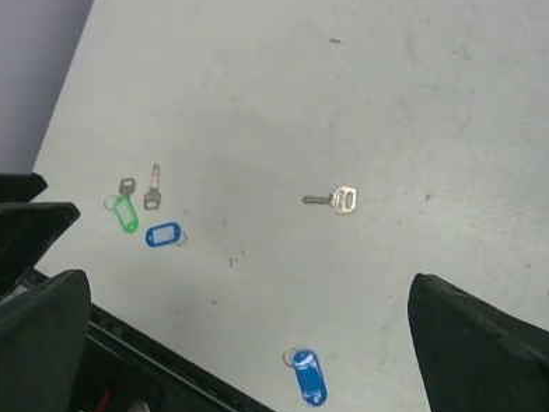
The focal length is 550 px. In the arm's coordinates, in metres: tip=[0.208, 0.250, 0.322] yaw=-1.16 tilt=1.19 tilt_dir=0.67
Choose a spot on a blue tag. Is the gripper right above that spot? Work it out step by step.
Blue tag: pixel (307, 367)
Going straight down, the gripper lands at: (484, 330)
Gap right in the image ≈ -0.150 m
Gap up in the image ≈ -0.029 m
Image right, in the arm's axes = (cos(yaw), sin(yaw)) = (cos(-1.16), sin(-1.16)) = (0.399, -0.917)
Image up, in the arm's axes = (-sin(yaw), cos(yaw)) = (0.917, 0.399)
Move = gap right × image right + gap up × image up = -0.150 × (0.399, -0.917) + (-0.029) × (0.917, 0.399) = (-0.086, 0.126) m
Goal = tip + move = (0.208, 0.250) + (-0.086, 0.126) = (0.122, 0.376) m
Length of the move = √((-0.086)² + 0.126²) = 0.153 m
Lined up (within 0.02 m)? 0.153 ≥ 0.02, so no
